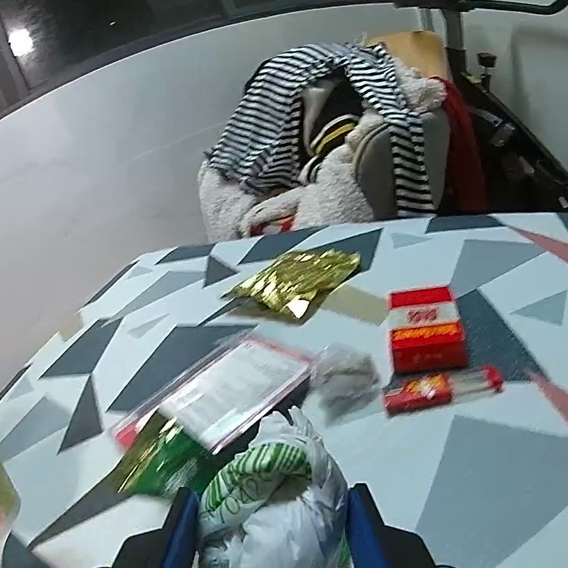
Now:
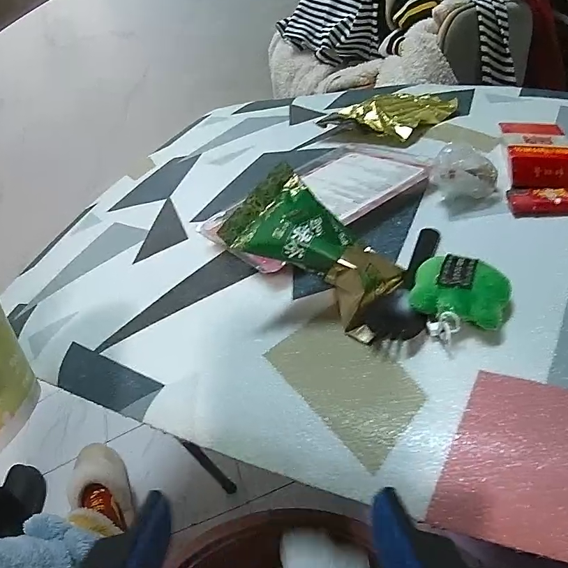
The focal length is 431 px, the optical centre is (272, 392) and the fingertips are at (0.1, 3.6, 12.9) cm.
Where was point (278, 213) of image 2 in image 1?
[155, 460]
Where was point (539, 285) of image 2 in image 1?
[396, 500]
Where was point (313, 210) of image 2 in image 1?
[187, 452]
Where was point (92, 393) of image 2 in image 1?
out of view
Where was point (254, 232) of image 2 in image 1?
[136, 480]
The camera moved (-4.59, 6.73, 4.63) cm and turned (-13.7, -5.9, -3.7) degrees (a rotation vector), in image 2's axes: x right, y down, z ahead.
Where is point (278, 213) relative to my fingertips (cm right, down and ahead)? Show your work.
Match in image 1: (155, 460)
Lens distortion: too large to triangulate
Estimated depth ≈ 20.2 cm
Right of the camera ≈ 0.3 cm
Down from the camera ≈ -9.0 cm
From the fingertips = (right, down, depth) - fingertips = (0.3, -9.0, 20.2) - (0.1, 3.6, 12.9) = (0.2, -12.6, 7.3) cm
Between the fingers? no
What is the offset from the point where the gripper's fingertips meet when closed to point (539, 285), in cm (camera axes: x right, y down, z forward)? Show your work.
Match in image 1: (396, 500)
Lens distortion: too large to triangulate
Estimated depth ≈ 18.6 cm
Right of the camera ≈ 13.7 cm
Down from the camera ≈ -5.6 cm
From the fingertips = (right, down, depth) - fingertips = (13.7, -5.6, 18.6) - (0.1, 3.6, 12.9) = (13.6, -9.2, 5.7) cm
Between the fingers? no
